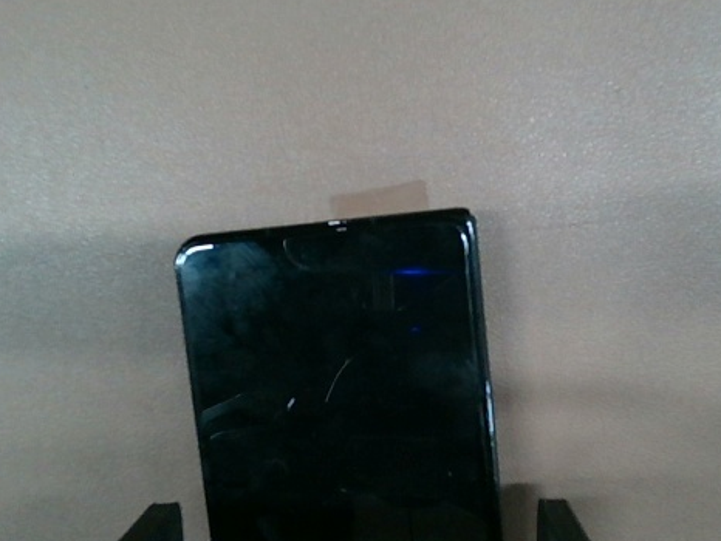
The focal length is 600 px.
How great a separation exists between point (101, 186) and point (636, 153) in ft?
0.432

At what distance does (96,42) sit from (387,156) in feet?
0.249

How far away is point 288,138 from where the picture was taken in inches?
5.85

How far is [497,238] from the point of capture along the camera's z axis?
146mm

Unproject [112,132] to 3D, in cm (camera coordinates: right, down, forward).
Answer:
(-6.1, -3.4, 15.2)

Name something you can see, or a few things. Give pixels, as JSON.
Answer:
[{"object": "long black glass-faced slab phone", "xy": [342, 436]}]

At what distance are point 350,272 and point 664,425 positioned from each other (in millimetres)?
89

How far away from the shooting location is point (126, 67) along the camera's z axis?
5.94 inches

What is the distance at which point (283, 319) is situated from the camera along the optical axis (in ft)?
0.457

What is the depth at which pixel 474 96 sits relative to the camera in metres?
0.143

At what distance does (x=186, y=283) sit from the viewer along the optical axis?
142mm

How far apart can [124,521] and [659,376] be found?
0.473 ft

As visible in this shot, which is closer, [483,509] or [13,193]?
[483,509]

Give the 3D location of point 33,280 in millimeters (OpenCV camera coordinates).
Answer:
(-83, 3, 157)

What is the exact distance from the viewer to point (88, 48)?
0.151 metres

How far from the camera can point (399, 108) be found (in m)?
0.145
